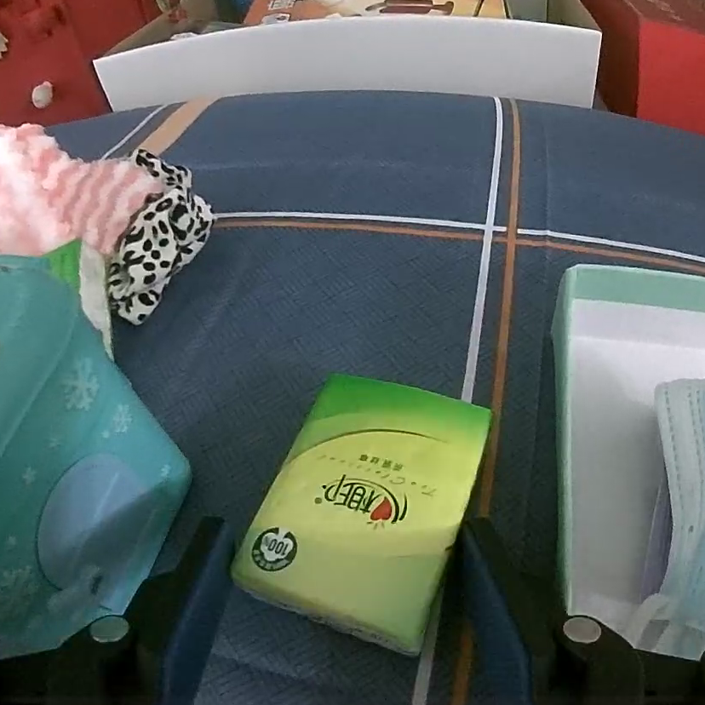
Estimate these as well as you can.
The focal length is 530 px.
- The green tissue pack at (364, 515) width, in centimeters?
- 4.6 centimeters
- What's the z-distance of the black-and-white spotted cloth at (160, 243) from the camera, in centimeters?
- 17.4 centimeters
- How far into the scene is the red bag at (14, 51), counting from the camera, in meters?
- 0.358 meters
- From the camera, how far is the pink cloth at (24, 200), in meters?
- 0.181 meters
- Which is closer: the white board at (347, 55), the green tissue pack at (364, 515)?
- the green tissue pack
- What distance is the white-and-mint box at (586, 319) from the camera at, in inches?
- 6.1 inches
